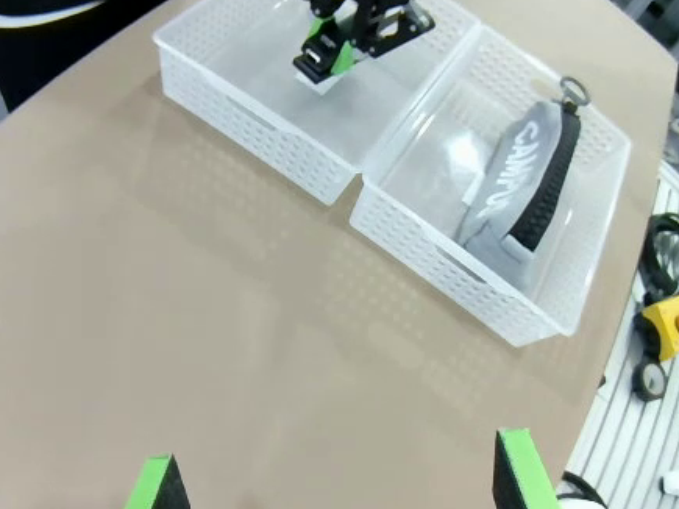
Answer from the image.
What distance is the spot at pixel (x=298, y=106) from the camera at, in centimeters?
The depth is 54.3 centimeters.
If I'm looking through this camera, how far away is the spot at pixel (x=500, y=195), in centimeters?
Its depth is about 52.3 centimeters.
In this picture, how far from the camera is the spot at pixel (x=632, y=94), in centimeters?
The depth is 76.8 centimeters.
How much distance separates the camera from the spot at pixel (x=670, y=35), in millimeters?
The spot at pixel (x=670, y=35) sits about 2283 millimeters away.
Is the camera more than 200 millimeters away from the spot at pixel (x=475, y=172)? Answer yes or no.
Yes.
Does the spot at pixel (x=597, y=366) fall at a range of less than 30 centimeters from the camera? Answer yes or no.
No.
